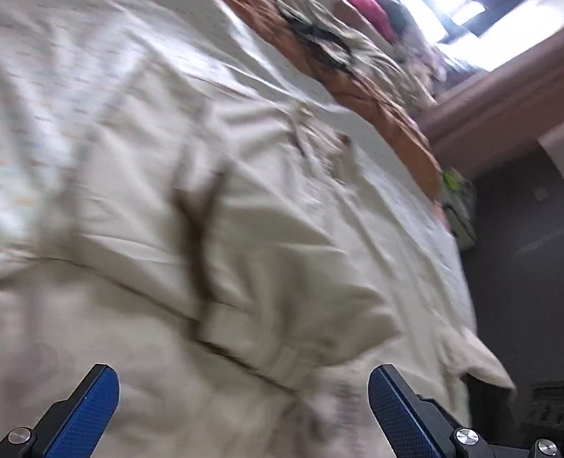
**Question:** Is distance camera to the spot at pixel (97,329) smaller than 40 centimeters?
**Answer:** yes

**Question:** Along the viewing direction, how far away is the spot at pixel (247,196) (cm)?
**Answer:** 27

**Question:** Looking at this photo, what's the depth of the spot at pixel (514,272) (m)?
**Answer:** 1.49

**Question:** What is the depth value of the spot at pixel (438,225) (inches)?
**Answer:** 38

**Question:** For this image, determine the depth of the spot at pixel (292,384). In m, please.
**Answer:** 0.27

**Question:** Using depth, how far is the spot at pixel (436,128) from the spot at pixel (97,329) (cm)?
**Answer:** 184

